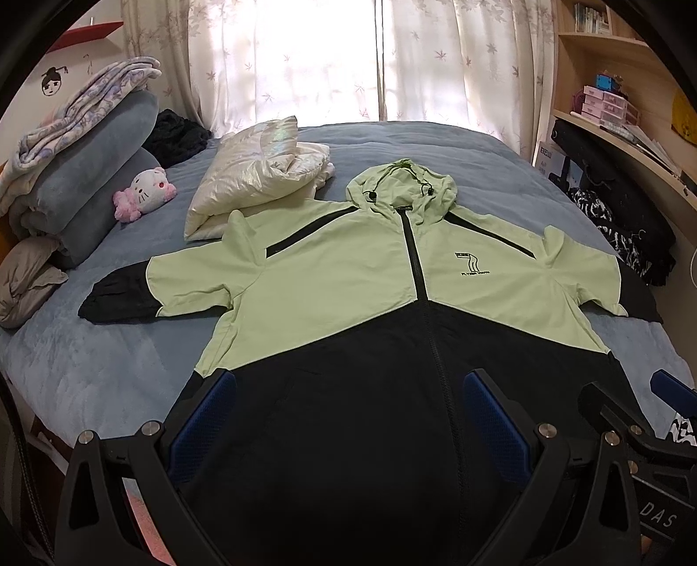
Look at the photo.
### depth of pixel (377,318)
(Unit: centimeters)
approximately 33 centimetres

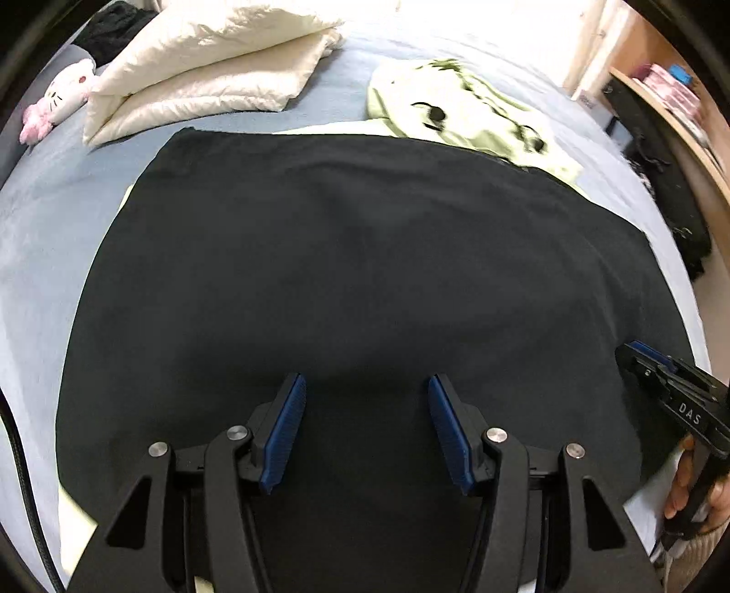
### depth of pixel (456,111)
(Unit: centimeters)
approximately 27 centimetres

